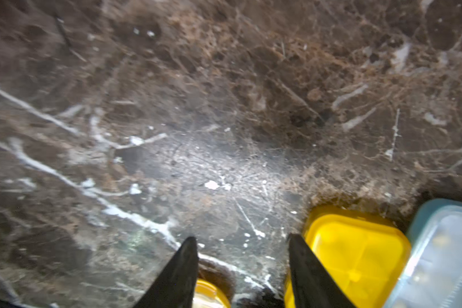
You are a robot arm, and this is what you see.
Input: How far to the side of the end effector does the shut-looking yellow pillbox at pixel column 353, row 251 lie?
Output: right by 7.7 centimeters
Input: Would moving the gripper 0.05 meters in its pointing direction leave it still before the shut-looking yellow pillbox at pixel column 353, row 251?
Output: no
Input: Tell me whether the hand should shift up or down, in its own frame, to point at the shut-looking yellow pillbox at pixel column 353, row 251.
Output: down
